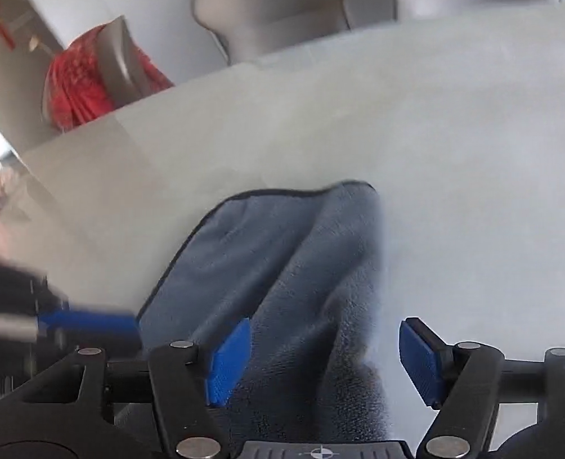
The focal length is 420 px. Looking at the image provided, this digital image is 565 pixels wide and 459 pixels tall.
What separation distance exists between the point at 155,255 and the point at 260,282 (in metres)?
0.124

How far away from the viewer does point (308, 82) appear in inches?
16.01

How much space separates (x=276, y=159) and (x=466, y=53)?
19.0 cm

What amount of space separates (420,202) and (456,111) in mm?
90

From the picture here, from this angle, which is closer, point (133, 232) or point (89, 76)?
point (133, 232)

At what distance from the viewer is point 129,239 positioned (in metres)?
0.368

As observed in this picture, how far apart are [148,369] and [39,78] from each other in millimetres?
3280

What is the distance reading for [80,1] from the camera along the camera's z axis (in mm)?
1329

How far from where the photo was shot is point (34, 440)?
0.179 ft

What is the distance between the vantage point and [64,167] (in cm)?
64.4

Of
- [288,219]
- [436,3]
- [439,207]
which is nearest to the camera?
[439,207]

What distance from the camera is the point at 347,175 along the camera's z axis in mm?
281

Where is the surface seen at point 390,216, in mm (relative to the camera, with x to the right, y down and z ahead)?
(62, -7, 238)

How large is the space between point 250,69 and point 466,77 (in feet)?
0.958

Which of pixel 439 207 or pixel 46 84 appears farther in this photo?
pixel 46 84

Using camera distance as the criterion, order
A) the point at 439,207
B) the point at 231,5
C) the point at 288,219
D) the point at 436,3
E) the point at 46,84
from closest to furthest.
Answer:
the point at 439,207
the point at 288,219
the point at 436,3
the point at 231,5
the point at 46,84

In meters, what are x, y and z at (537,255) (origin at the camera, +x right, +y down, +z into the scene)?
(0.122, 0.012, 0.176)

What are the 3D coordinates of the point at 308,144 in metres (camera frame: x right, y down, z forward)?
(0.020, -0.067, 0.327)

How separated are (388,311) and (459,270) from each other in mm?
41

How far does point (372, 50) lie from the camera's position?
1.291ft

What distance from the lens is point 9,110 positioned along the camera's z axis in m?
2.465

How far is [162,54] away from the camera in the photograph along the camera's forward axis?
145.0 centimetres
